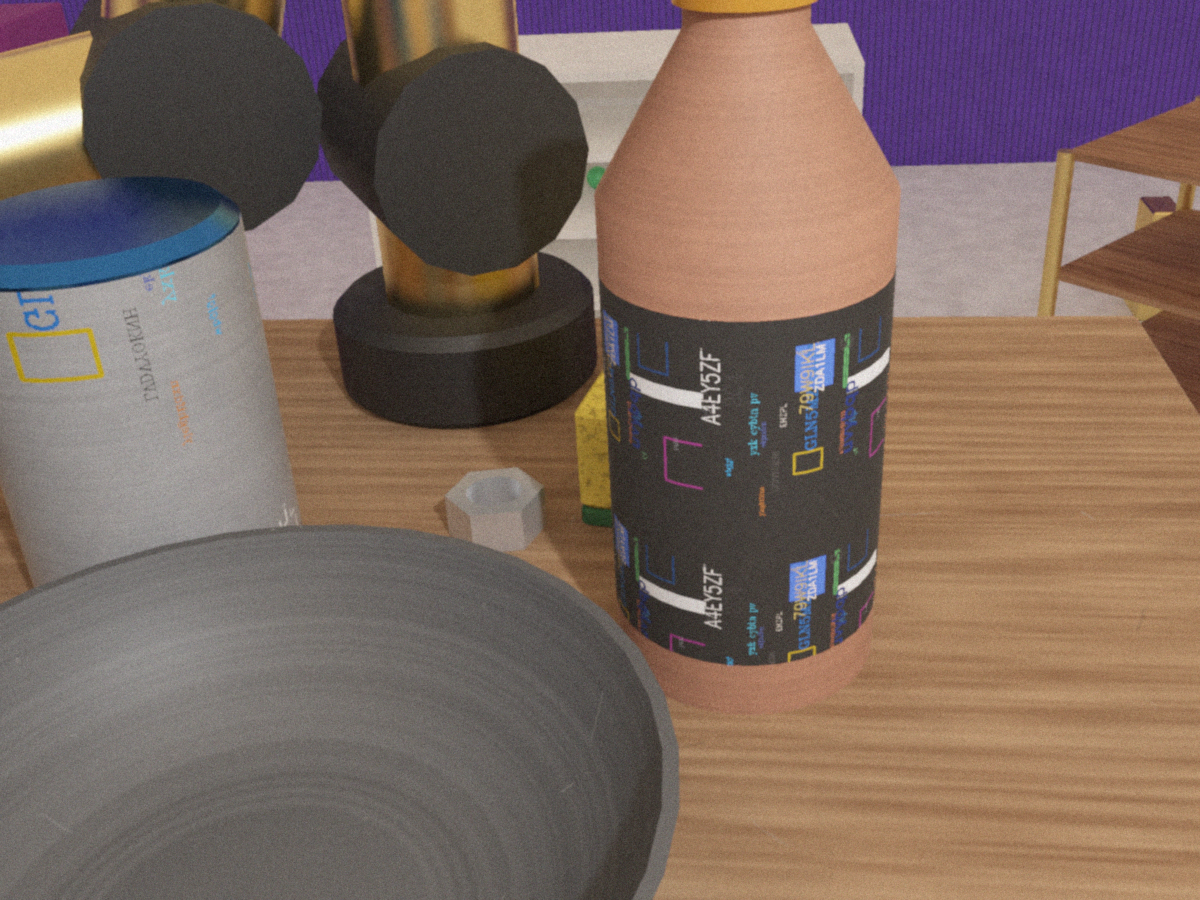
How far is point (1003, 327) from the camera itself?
490 millimetres

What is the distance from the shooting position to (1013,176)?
11.934ft

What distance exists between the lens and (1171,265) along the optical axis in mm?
1480

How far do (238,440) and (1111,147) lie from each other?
4.345 ft

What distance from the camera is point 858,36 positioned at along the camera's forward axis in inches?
141.97

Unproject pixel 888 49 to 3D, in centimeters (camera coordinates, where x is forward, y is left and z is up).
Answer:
(361.7, -82.6, 114.6)

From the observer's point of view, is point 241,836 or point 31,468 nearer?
point 241,836

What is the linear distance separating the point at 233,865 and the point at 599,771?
0.081m

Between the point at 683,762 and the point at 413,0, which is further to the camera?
the point at 413,0

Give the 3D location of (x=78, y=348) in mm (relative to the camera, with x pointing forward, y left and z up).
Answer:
(291, 120, 23)

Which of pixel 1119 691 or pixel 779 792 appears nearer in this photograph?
pixel 779 792

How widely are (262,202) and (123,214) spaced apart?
0.330 feet

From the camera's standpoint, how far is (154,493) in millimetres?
312

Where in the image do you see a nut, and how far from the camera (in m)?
(499, 520), 0.365 m

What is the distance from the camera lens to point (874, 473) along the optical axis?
0.947ft

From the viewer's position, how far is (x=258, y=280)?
3224 mm

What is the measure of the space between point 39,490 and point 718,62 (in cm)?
19.4

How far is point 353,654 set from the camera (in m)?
0.299
